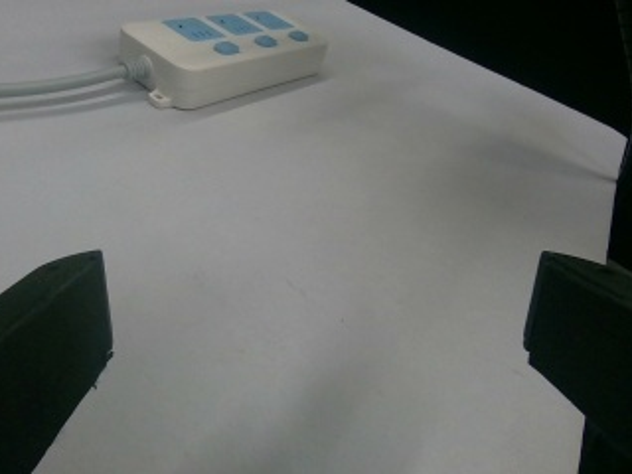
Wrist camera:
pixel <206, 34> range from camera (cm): 29.5
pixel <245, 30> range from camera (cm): 32.4
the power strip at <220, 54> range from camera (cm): 28.0
